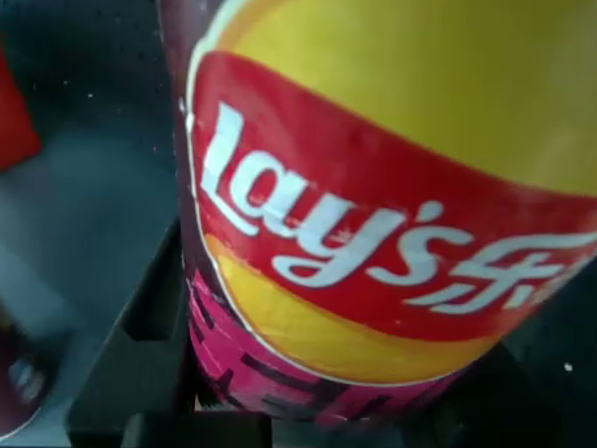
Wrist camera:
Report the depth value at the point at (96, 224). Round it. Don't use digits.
forty centimetres
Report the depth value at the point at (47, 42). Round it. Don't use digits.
forty-six centimetres
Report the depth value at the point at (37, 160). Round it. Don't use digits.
forty-five centimetres
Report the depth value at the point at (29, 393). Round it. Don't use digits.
twenty-four centimetres
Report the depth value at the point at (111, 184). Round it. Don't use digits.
forty-four centimetres
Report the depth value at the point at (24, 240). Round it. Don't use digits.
thirty-eight centimetres
